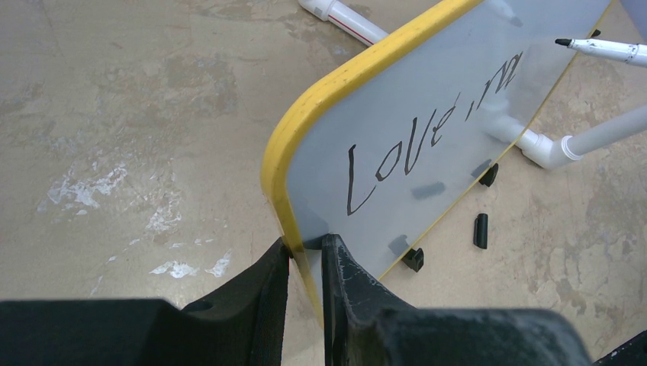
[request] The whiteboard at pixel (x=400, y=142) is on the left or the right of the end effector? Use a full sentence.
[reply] To center on the whiteboard, the arm must translate right.
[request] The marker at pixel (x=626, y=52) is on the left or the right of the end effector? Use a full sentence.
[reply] To center on the marker at pixel (x=626, y=52), the arm must translate right.
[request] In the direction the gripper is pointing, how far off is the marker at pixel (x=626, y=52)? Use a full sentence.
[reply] The approach-axis offset between the TCP and the marker at pixel (x=626, y=52) is 0.079 m.
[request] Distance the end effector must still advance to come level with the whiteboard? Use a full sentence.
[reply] Moving straight along its axis, the tool tip reaches the level of the whiteboard after 0.023 m.
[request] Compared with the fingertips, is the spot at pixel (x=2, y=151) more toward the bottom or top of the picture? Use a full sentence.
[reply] The spot at pixel (x=2, y=151) is nearer the top of the picture than the fingertips.
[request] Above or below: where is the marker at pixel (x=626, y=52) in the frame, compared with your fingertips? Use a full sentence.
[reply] The marker at pixel (x=626, y=52) appears above the fingertips in the frame.
